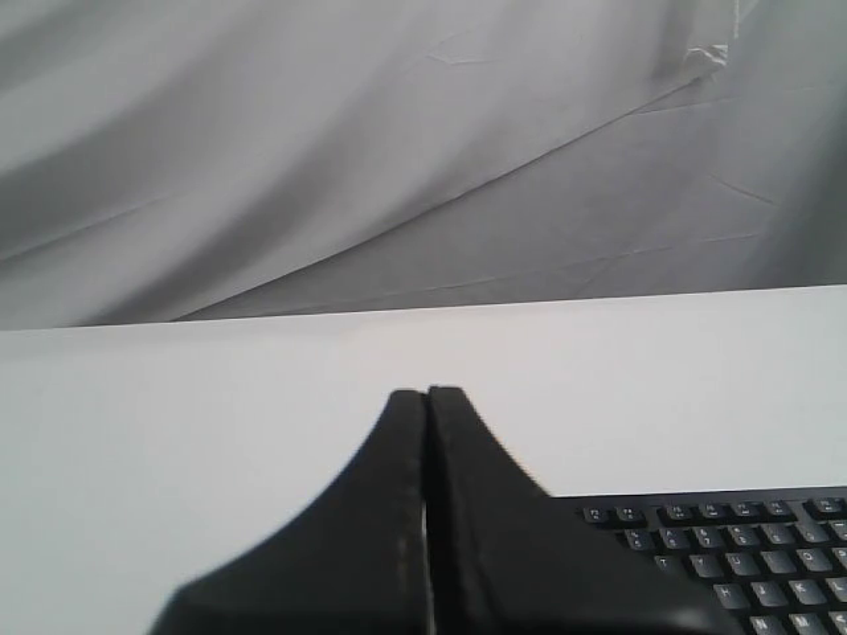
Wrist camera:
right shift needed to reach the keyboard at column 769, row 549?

Yes.

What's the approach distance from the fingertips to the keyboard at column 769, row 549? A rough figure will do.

85 mm along the approach axis.

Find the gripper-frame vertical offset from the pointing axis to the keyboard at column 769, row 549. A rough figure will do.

The keyboard at column 769, row 549 is 96 mm down.

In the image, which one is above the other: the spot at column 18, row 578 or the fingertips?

The fingertips appear above the spot at column 18, row 578 in the image.

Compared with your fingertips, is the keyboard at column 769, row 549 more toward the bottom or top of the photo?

The keyboard at column 769, row 549 is nearer the bottom of the photo than the fingertips.

